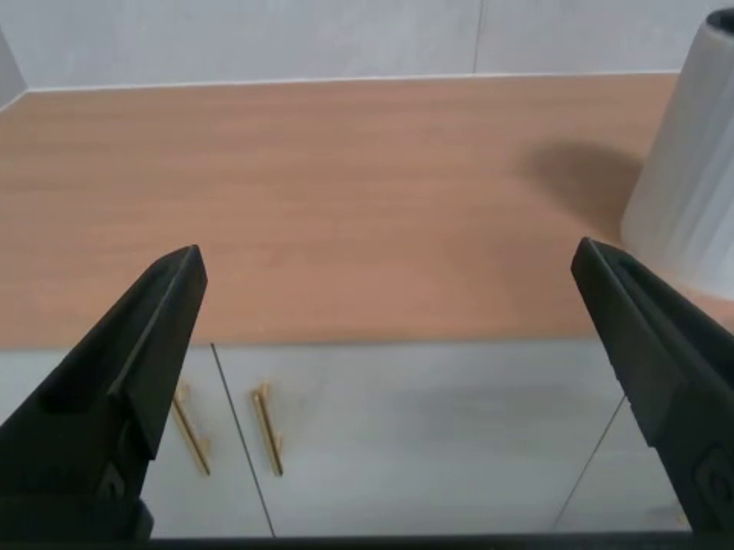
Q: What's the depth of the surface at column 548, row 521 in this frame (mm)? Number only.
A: 758
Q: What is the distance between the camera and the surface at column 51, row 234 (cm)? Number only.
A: 51.6
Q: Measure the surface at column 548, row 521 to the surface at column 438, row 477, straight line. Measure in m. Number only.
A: 0.262
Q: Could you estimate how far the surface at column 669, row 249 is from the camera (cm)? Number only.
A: 44.0
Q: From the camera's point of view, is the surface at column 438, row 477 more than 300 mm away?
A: yes
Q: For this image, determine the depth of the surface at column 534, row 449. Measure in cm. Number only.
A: 58.3
